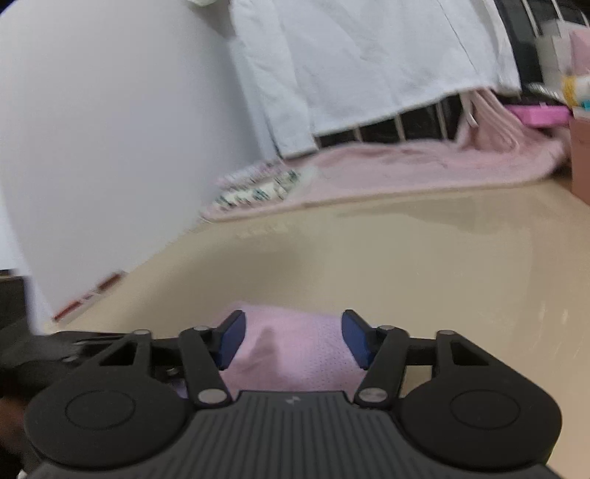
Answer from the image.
- What distance is the spot at pixel (408, 92) from the camera at? Answer in cm. A rough figure will do. Format: JSON
- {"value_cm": 56}
- Would you say the spot at pixel (210, 73) sits under 50 cm away from the camera? Format: JSON
- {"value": false}
- Depth of the spot at pixel (316, 134) from the viewer? Answer in cm. A rough figure will do. Format: JSON
- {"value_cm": 74}
- I want the one farther from the camera, the spot at pixel (234, 147) or the spot at pixel (72, 179). Format: JSON
- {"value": "spot at pixel (234, 147)"}
- Is the spot at pixel (510, 338) nearer the camera than the spot at pixel (282, 136) is? Format: JSON
- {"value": true}
- how far between the spot at pixel (210, 73) and the spot at pixel (510, 338)
Answer in cm. A rough figure will do. Format: JSON
- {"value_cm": 99}
- Could you work out the distance between the spot at pixel (282, 136) and the spot at pixel (408, 92)? Answer in cm. A rough figure will do. Format: JSON
- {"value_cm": 38}
